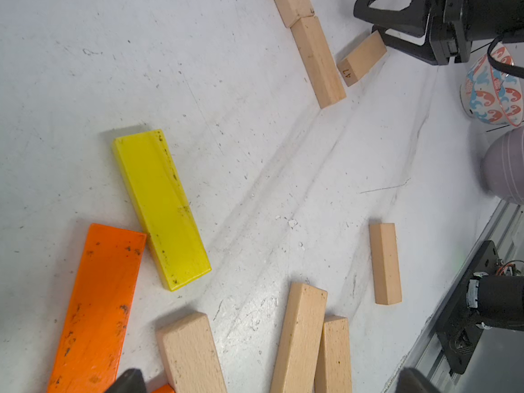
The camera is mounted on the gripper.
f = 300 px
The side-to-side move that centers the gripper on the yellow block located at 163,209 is 6.0 cm left.
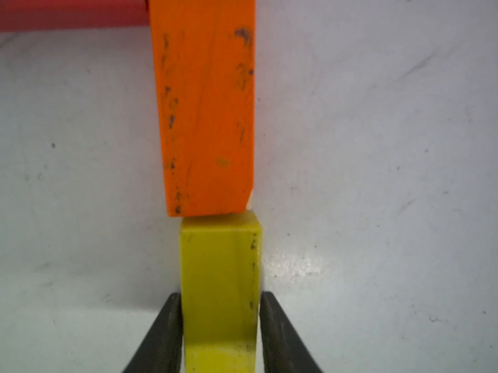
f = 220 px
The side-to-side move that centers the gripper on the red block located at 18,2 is 4.6 cm left.
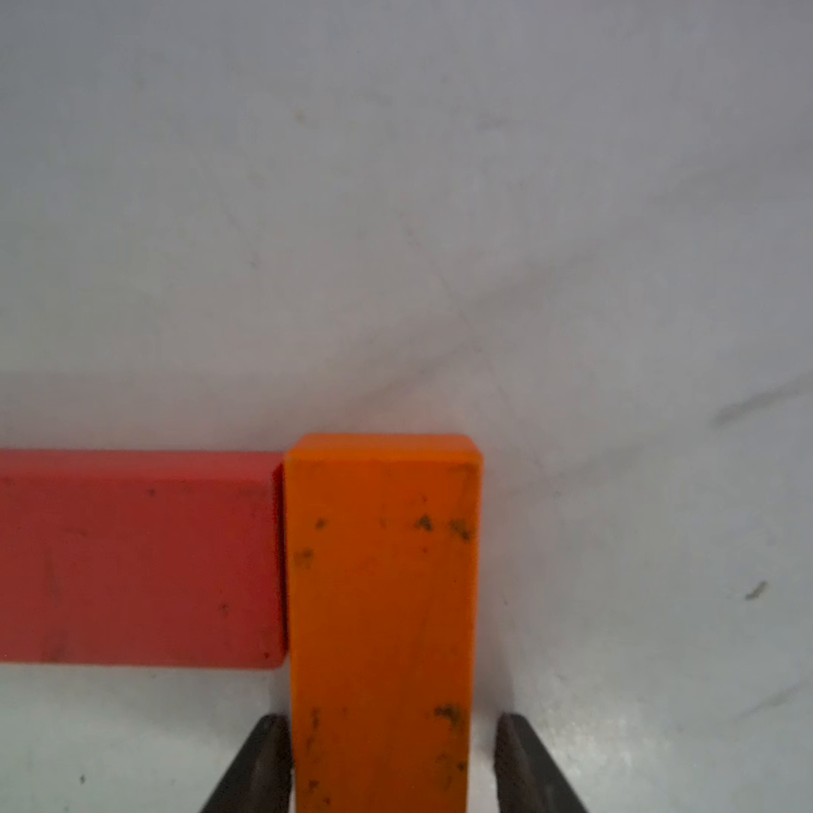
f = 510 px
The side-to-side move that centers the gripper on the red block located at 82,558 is 4.2 cm left.
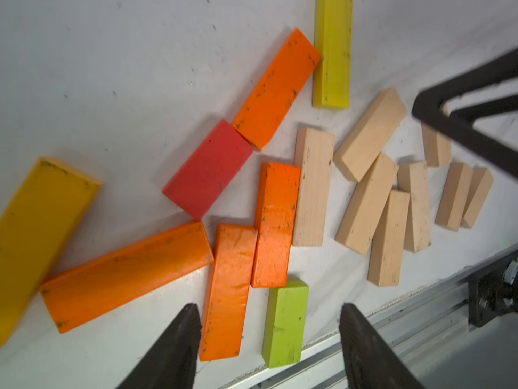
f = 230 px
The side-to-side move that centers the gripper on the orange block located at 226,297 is 2.7 cm left.
